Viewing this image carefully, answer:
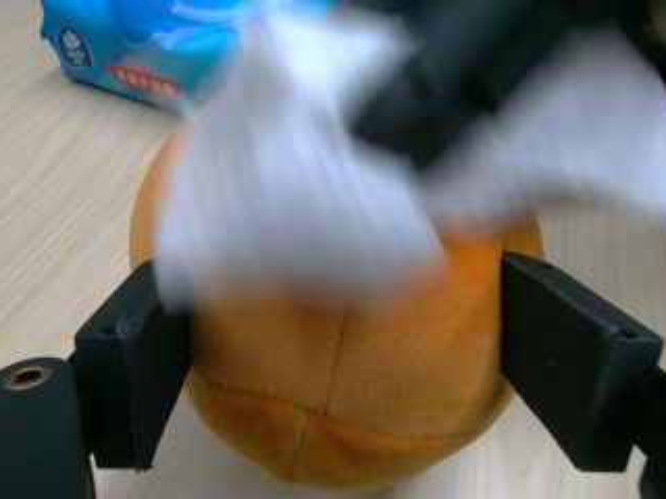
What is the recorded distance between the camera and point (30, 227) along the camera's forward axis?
0.229m

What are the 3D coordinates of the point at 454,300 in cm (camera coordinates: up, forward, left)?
(-0.9, 8.3, -2.2)

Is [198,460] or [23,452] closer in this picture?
[23,452]

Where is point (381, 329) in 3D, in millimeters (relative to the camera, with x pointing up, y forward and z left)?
(-14, 80, -8)

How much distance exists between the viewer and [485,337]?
89 mm

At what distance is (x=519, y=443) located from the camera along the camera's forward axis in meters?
0.168

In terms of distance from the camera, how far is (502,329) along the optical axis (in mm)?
94

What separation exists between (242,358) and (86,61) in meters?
0.296

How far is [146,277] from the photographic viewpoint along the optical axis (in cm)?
8.3

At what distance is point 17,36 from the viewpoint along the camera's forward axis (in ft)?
1.224

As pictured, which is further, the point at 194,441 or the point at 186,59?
the point at 186,59

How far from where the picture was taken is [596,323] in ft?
0.234

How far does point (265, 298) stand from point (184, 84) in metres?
0.230

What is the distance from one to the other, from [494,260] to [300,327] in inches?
1.58

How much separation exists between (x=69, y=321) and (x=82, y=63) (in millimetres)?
198

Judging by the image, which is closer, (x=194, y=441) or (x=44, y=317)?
(x=194, y=441)

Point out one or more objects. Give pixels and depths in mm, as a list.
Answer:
- round orange plush ball (350, 396): 82 mm

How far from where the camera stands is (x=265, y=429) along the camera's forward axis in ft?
0.280
